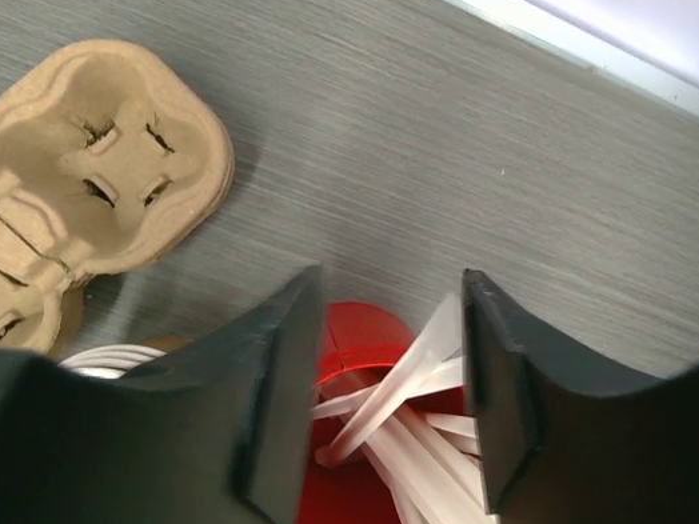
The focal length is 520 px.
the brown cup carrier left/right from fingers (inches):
left by 6.6
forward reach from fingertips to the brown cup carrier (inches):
5.2
